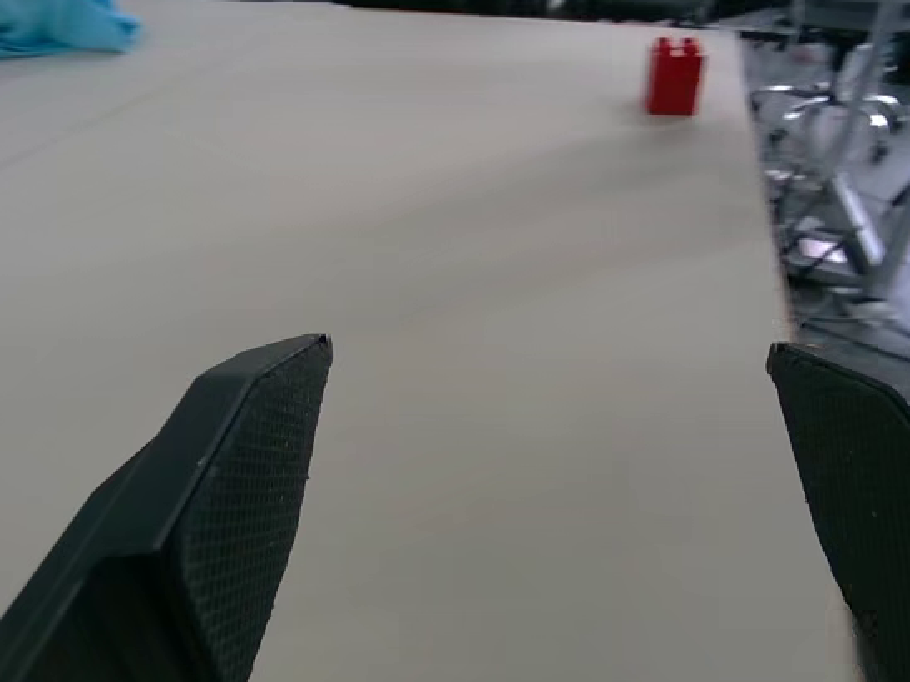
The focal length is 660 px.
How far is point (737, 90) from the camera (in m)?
0.48
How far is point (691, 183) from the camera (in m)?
0.35
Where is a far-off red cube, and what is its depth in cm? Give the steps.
Pixel: (676, 72)
Opposite edges: (670, 115), (678, 39)
Apparent size = sqrt((678 - 670)^2 + (115 - 39)^2) = 76 px
Actual size: about 5.0 cm
Distance = focal length * actual size / apparent size = 660 * 5.0 / 76 = 43.4 cm
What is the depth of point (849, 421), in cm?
8.0
